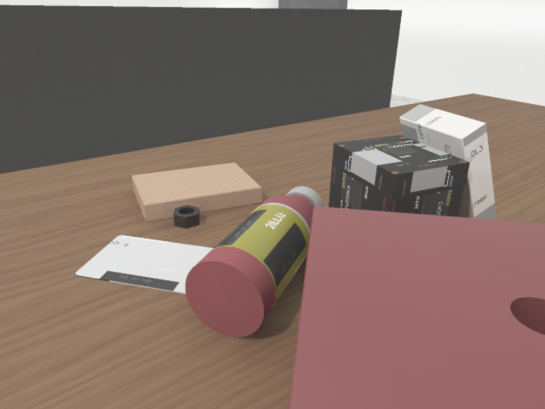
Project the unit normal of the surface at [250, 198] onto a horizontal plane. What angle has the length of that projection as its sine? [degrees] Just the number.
90
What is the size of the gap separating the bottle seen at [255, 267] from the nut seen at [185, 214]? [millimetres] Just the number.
58
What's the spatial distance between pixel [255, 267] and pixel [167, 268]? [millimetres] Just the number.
92
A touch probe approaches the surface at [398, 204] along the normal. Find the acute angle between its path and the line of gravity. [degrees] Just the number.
90
